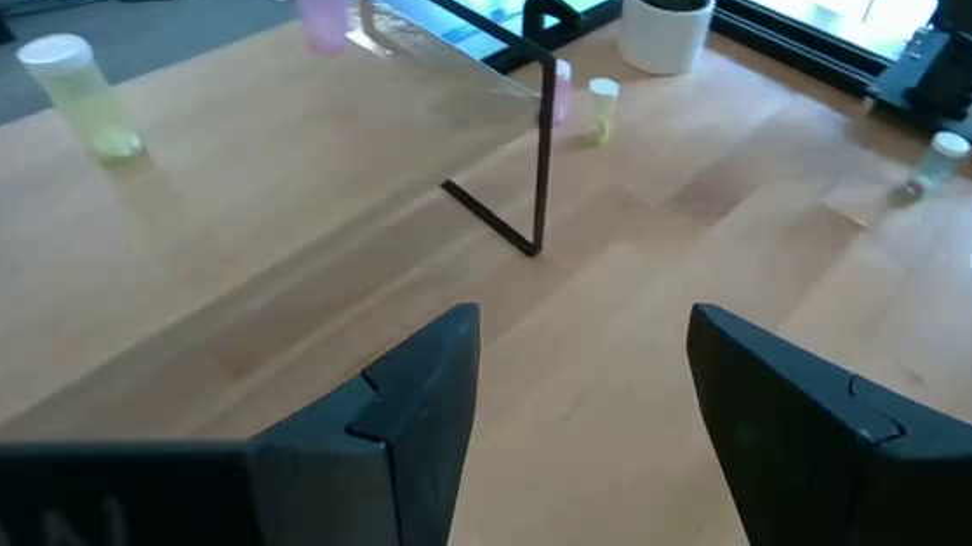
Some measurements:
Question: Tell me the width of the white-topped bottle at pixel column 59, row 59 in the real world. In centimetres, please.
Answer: Approx. 2.6 cm.

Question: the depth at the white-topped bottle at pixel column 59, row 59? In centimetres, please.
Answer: Approx. 26.2 cm.

